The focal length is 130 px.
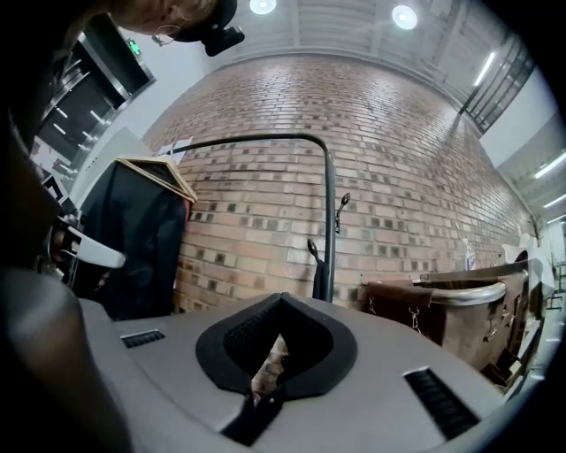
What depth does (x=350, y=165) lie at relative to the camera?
2.116 feet

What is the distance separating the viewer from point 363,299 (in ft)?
1.502

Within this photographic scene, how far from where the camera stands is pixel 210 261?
0.567 metres

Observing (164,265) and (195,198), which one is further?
(195,198)

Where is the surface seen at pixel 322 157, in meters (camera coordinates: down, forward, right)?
(-0.376, 0.673, 0.215)

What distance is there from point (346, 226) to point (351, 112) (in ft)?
3.141

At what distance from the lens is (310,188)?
623mm

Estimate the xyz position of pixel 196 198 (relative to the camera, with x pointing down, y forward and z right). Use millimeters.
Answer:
(-156, 669, -485)

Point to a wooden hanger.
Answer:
[164, 176]

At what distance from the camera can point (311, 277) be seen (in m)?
0.508

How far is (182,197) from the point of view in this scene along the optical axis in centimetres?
61.0

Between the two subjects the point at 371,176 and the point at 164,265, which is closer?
the point at 164,265

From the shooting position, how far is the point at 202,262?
0.569 metres

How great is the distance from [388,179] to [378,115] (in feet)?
2.348

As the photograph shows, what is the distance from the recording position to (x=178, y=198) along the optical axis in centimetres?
58.9

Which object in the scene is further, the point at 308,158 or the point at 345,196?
the point at 308,158

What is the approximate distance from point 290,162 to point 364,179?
403mm

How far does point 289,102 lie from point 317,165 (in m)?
0.766
